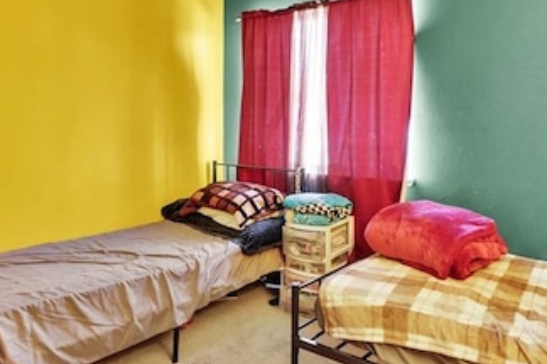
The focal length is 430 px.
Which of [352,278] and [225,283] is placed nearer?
[352,278]

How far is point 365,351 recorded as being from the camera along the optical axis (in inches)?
84.4

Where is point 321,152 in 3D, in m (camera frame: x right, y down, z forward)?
(0.40, -0.24, 3.41)

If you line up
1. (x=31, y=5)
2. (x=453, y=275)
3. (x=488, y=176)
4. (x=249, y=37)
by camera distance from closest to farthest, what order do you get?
(x=453, y=275)
(x=488, y=176)
(x=31, y=5)
(x=249, y=37)

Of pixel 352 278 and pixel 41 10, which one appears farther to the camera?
pixel 41 10

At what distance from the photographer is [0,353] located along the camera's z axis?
7.34 ft

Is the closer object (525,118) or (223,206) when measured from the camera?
(525,118)

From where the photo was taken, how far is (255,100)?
3790 millimetres

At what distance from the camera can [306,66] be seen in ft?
11.1

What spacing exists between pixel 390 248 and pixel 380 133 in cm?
95

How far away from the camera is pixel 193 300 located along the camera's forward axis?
2888mm

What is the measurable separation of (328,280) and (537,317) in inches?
36.3

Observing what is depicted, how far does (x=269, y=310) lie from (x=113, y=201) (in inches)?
56.6

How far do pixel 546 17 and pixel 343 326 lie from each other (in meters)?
1.99

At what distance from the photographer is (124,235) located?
3.48m

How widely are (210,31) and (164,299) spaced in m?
2.39

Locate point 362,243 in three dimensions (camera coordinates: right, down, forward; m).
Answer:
(0.68, 0.44, 3.22)

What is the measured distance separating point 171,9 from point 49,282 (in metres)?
2.26

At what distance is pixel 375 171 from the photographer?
304 cm

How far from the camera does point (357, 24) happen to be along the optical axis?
2.98 m

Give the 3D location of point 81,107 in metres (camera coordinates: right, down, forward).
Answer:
(-1.31, -0.57, 3.40)

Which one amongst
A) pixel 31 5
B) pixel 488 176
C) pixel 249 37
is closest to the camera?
pixel 488 176

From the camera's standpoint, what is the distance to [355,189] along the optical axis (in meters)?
3.17
